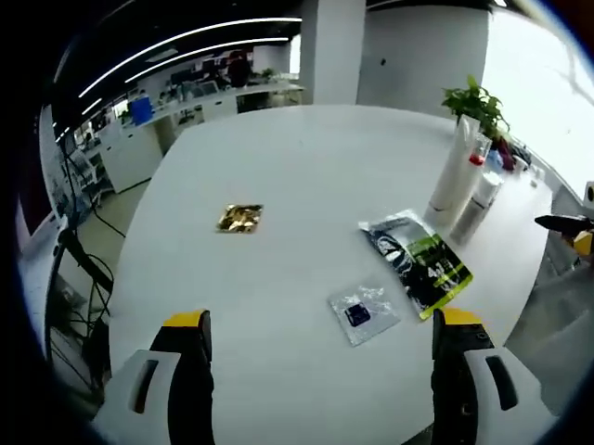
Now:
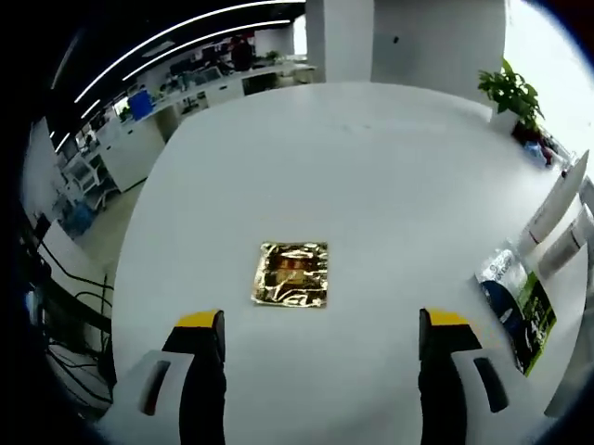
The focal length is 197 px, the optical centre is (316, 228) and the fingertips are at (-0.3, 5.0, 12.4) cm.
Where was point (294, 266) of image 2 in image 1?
[243, 214]
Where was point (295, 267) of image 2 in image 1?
[243, 214]
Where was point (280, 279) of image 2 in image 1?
[234, 220]
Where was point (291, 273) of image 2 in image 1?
[241, 217]
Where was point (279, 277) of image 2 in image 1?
[234, 219]
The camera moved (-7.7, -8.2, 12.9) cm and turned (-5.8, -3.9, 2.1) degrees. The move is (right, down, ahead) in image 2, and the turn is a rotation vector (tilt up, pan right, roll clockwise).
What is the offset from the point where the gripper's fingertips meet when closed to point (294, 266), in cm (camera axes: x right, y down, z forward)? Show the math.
In image 1: (243, 214)
Lens distortion: small
Without the rotation = (243, 214) rotated by (5.8, 3.9, -2.1) degrees = (256, 197)
Parallax in y = 197 - 266 = -69 px
Pixels from centre = 197 - 228 = -31 px
Depth = (focal length · move down - pixels from centre · move ahead) / parallax = (197 · (-8.2) - (-31) · 12.9) / (-69) = (-1615.4 - (-399.9)) / (-69) = -1215.5 / (-69) = 17.6 cm
Right of the camera = (x - centre x) · depth / focal length = (294 - 316) · 17.6 / 197 = -2.0 cm
Down from the camera = (y - centre y) · depth / focal length = (266 - 228) · 17.6 / 197 = 3.4 cm
Offset = (right, down, depth) - fingertips = (-2.0, 3.4, 17.6) - (-0.3, 5.0, 12.4) = (-1.7, -1.6, 5.2) cm
Would closing now pinch that exact spot? no
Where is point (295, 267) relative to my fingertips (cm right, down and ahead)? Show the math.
In image 1: (243, 214)
Lens distortion: small
Without the rotation = (243, 214) rotated by (5.8, 3.9, -2.1) degrees = (256, 197)
Parallax in y = 197 - 267 = -70 px
Pixels from centre = 197 - 228 = -31 px
Depth = (focal length · move down - pixels from centre · move ahead) / parallax = (197 · (-8.2) - (-31) · 12.9) / (-70) = (-1615.4 - (-399.9)) / (-70) = -1215.5 / (-70) = 17.4 cm
Right of the camera = (x - centre x) · depth / focal length = (295 - 316) · 17.4 / 197 = -1.9 cm
Down from the camera = (y - centre y) · depth / focal length = (267 - 228) · 17.4 / 197 = 3.4 cm
Offset = (right, down, depth) - fingertips = (-1.9, 3.4, 17.4) - (-0.3, 5.0, 12.4) = (-1.6, -1.6, 5.0) cm
Would closing now pinch that exact spot? no
